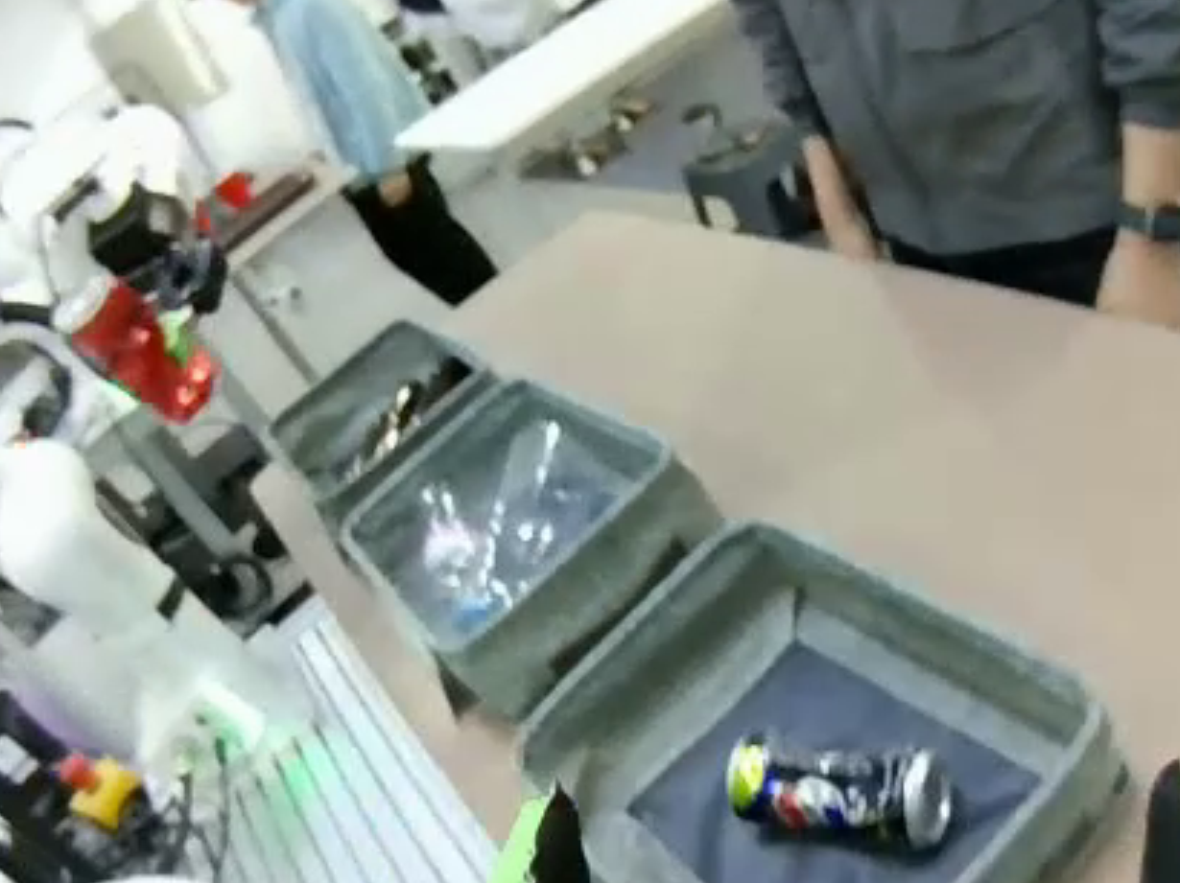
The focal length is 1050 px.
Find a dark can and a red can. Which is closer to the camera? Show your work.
Dark can: pixel (836, 792), depth ≈ 51.4 cm
Red can: pixel (153, 349), depth ≈ 67.4 cm
Depths: 51.4 < 67.4
Closer to the camera: dark can
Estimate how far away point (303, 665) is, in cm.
119.5
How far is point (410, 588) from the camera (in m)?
0.88
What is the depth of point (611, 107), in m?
3.88
